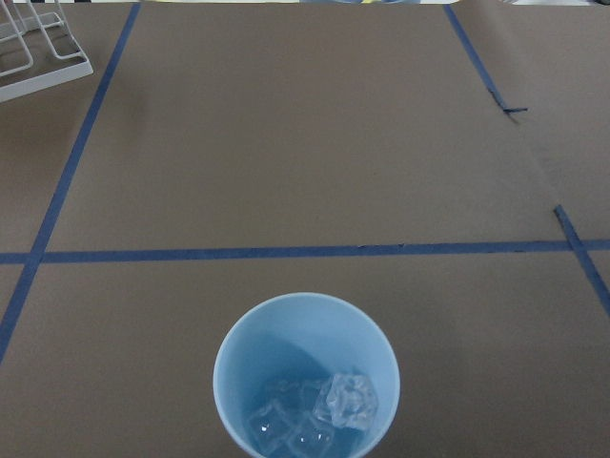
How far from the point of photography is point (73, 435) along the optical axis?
246mm

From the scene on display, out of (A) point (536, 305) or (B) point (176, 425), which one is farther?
(A) point (536, 305)

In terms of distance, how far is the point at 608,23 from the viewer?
0.56 meters

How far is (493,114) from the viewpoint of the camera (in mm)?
434

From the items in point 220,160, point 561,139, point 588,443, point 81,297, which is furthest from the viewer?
point 561,139

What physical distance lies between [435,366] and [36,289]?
10.58 inches

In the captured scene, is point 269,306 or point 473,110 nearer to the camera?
point 269,306

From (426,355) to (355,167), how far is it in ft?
0.56

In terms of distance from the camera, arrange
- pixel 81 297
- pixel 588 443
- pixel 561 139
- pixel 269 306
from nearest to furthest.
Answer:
1. pixel 269 306
2. pixel 588 443
3. pixel 81 297
4. pixel 561 139

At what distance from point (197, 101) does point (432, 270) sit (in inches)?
10.74

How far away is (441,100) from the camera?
1.460 feet

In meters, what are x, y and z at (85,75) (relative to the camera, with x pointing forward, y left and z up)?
(0.451, 0.224, 0.159)

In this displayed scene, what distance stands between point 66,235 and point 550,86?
48.4cm

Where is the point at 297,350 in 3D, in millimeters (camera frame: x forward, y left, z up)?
(245, 4, -66)

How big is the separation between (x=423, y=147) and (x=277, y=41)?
8.69 inches

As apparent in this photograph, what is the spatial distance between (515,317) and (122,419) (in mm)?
255

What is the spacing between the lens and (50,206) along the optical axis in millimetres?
345

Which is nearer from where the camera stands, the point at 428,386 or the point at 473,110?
the point at 428,386

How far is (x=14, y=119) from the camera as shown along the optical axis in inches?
16.01

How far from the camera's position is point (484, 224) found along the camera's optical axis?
1.143 ft

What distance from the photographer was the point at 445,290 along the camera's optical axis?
311 millimetres

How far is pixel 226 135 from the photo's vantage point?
15.87 inches

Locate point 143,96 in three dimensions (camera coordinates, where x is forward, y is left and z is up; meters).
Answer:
(0.433, 0.158, 0.132)
